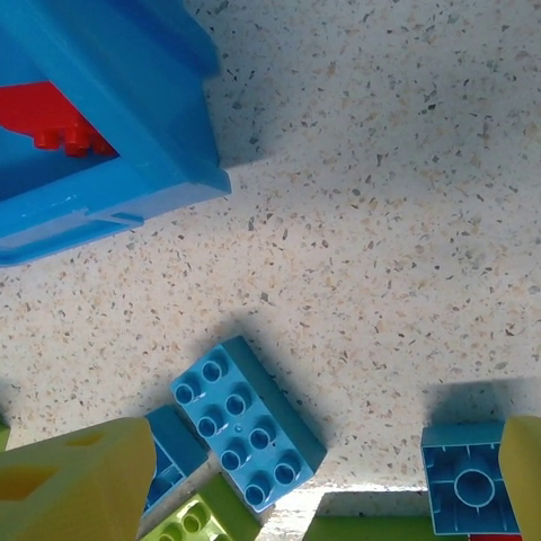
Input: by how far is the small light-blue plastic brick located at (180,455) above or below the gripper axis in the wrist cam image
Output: down 79mm
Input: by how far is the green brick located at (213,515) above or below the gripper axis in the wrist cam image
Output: down 98mm
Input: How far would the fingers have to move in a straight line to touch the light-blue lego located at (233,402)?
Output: 90mm
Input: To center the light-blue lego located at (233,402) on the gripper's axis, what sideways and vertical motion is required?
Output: left 36mm / down 50mm
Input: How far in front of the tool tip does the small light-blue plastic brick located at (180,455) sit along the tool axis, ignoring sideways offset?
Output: 64mm
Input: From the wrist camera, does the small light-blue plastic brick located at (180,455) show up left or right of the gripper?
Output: left
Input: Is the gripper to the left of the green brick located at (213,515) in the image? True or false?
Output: false
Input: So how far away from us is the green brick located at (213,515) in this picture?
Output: 182mm
